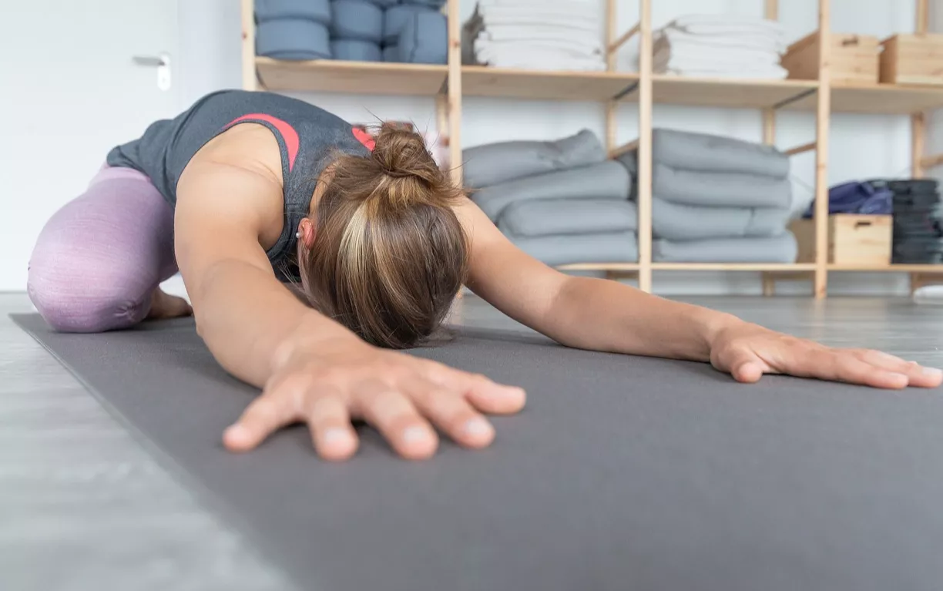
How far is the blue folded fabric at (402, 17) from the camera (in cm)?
246.7
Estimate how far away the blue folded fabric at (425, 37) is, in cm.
243.2
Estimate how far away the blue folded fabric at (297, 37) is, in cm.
231.4
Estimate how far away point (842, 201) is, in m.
2.88
